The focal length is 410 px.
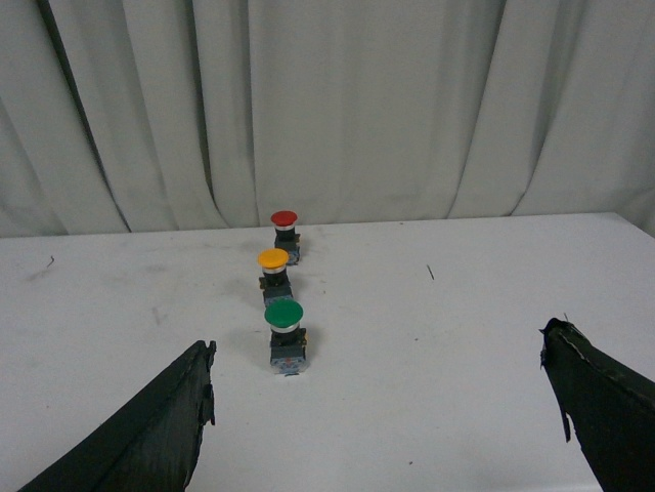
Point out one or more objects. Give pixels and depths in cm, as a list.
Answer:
- yellow button (272, 273): 48.9 cm

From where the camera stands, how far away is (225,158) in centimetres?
62.9

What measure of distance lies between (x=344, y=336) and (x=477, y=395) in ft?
0.512

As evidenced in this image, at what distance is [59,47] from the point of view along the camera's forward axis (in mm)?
548

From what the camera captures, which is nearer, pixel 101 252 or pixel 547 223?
pixel 101 252

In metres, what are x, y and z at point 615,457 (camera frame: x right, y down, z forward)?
(0.056, 0.040, 0.079)

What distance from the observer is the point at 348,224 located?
71.7 centimetres

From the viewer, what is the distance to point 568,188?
2.267ft

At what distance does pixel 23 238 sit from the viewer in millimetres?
708

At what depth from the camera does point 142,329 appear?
19.76 inches

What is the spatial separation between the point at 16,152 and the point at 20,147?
0.041 feet

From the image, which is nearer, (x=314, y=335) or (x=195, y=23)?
(x=314, y=335)

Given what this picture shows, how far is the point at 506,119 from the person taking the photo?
0.607 meters

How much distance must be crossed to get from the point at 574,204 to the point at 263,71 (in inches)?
22.57

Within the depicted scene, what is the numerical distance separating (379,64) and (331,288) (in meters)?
0.318

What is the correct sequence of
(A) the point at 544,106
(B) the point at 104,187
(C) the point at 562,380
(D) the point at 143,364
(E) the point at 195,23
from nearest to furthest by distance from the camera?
(C) the point at 562,380, (D) the point at 143,364, (E) the point at 195,23, (A) the point at 544,106, (B) the point at 104,187

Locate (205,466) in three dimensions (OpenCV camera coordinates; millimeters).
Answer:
(-106, 185, 347)

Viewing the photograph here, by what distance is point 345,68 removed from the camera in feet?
1.857
